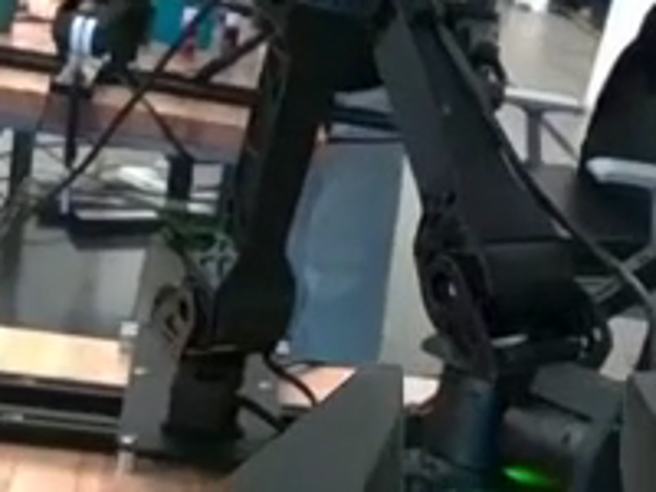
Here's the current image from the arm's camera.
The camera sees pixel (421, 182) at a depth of 58 centimetres.
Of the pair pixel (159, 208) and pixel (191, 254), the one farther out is pixel (159, 208).
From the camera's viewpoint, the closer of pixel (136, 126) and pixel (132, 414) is pixel (132, 414).
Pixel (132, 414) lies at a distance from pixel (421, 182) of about 38 centimetres.
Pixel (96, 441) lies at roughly 84 centimetres from the camera.
